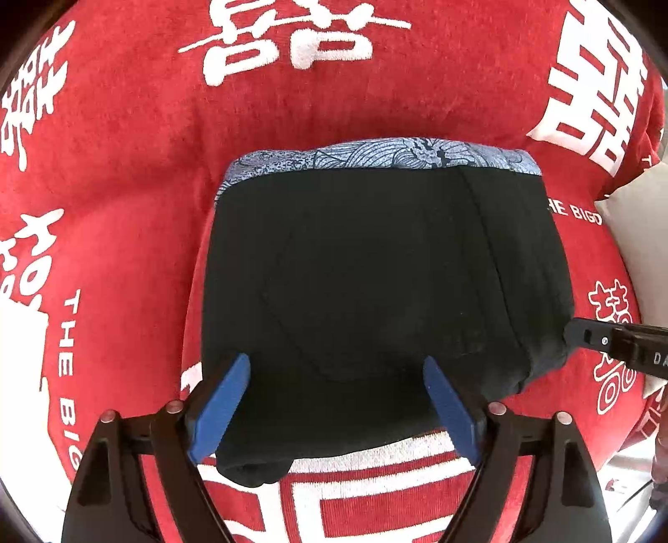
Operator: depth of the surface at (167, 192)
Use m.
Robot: Approx. 0.24 m.
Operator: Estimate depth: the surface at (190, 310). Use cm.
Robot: Approx. 21 cm.
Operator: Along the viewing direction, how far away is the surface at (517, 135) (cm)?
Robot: Approx. 21 cm.
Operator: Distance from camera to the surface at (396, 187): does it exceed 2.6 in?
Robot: Yes.
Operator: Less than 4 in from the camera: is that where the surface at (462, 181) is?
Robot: No.
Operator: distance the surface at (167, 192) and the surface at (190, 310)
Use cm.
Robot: Approx. 14 cm.
